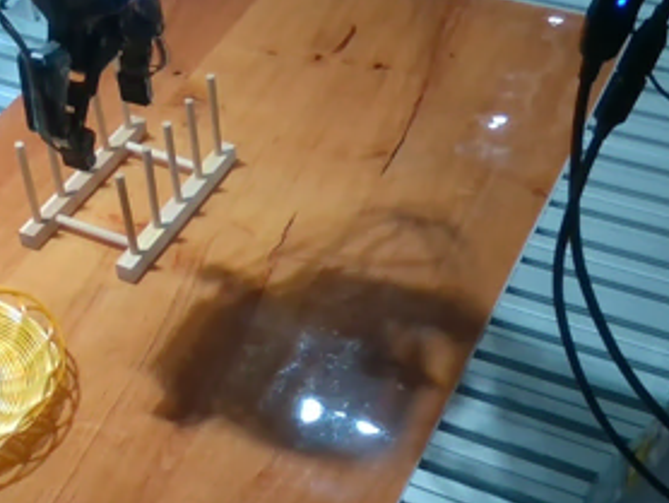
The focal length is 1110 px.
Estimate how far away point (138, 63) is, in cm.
83.0
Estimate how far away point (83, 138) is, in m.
0.781
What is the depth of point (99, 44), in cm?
74.8
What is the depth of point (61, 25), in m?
0.725
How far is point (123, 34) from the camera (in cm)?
77.2
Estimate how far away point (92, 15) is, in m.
0.719
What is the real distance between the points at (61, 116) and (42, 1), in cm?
7.4
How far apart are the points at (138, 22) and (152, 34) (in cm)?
1.5
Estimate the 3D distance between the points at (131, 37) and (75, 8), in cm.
7.6
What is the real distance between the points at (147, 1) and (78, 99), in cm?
10.3
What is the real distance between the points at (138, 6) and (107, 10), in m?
0.098
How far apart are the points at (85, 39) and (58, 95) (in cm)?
4.4
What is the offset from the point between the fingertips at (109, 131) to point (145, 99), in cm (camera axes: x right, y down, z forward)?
2.5, -2.8, 2.0
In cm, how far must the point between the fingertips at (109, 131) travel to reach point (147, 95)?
4.4
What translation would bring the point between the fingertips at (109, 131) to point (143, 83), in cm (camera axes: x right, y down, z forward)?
2.5, -3.8, 0.8
